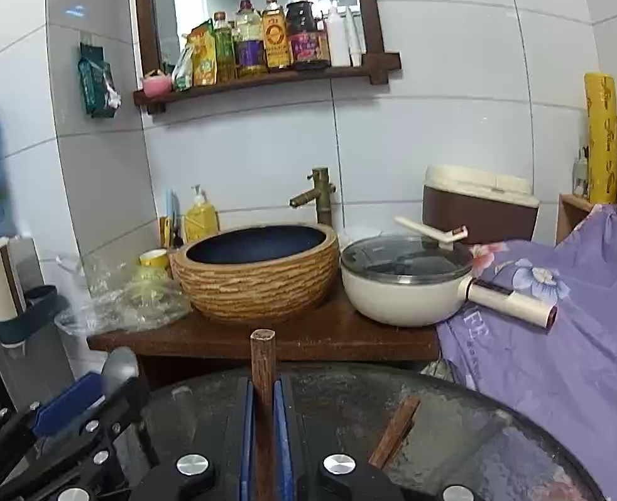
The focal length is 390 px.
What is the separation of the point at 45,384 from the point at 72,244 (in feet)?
1.296

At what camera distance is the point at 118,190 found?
38.78 inches

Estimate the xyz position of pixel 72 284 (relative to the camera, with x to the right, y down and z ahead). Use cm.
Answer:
(-58.5, 7.5, 83.3)

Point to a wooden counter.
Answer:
(207,341)

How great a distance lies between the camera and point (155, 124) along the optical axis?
1106 mm

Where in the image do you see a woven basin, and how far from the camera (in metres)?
(262, 285), 0.750 metres

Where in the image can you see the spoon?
(124, 370)

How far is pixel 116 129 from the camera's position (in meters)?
0.969

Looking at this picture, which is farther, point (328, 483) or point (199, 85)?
point (199, 85)

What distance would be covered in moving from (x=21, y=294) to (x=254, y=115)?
30.83 inches

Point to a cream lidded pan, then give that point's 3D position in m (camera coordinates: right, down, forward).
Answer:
(406,285), at (0.179, 0.061, 0.687)

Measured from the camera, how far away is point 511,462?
388 millimetres

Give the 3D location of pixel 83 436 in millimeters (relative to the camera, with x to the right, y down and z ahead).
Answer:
(-100, 83, 137)

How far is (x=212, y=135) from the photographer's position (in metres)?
1.101

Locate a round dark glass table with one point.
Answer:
(513, 449)

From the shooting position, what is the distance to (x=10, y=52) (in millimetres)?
668

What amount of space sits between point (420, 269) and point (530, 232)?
377 mm

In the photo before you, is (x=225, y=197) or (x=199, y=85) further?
(x=225, y=197)

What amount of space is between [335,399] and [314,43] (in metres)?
0.817

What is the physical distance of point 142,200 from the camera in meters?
1.109

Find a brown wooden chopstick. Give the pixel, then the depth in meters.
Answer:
[263, 373], 0.122 meters

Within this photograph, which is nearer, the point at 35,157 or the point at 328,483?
the point at 328,483

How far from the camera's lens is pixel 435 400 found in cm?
53.6
